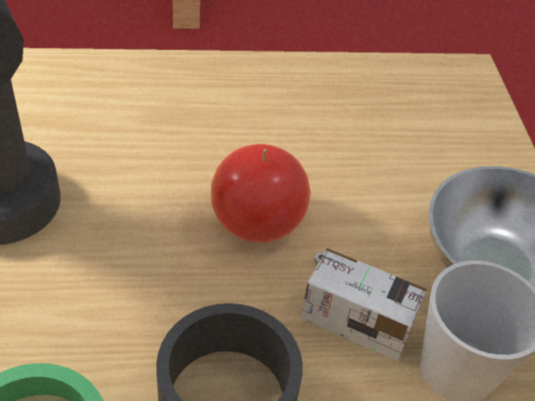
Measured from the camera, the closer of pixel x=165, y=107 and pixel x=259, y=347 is pixel x=259, y=347.
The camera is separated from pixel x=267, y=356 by 51.2 centimetres.
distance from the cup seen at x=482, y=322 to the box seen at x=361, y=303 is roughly 9.2 centimetres
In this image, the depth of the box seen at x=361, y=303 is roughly 50.9 centimetres.
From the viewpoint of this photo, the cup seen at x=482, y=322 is 52.8 centimetres away.
